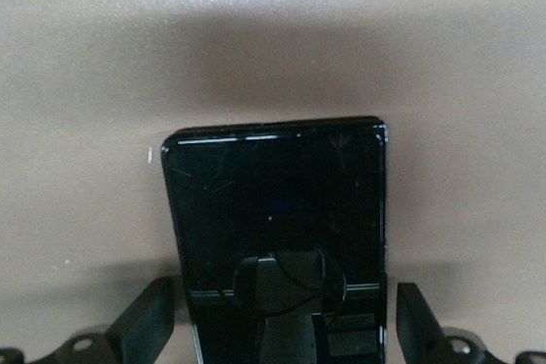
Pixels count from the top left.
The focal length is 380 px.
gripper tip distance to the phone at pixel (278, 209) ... 0.058 m
